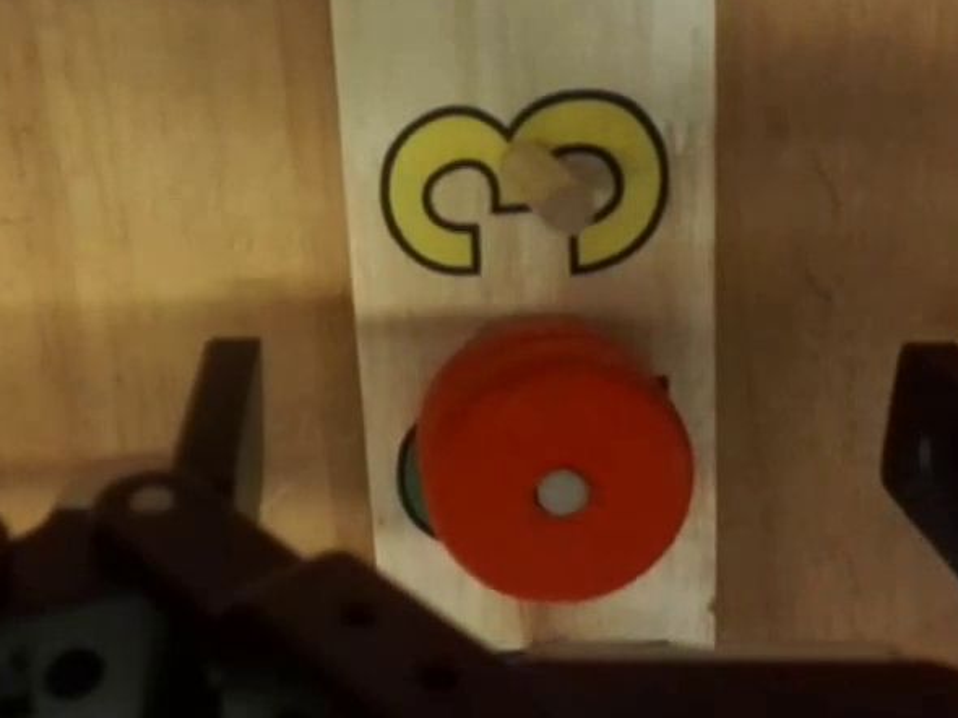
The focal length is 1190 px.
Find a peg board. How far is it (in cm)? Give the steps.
Pixel: (520, 4)
Opposite edges: (341, 137), (713, 137)
Apparent size = 713 - 341 = 372 px
Real size ≈ 5.6 cm
Depth = focal length × real size / apparent size = 1190 × 5.6 / 372 = 17.9 cm
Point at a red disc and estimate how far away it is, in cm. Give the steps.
Pixel: (549, 405)
Opposite edges: (468, 347), (631, 580)
Apparent size = √((631 - 468)² + (580 - 347)²) = 284 px
Real size ≈ 4.1 cm
Depth = focal length × real size / apparent size = 1190 × 4.1 / 284 = 17.2 cm
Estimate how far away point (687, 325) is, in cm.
18.6
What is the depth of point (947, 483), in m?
0.145
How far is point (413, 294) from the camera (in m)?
0.185
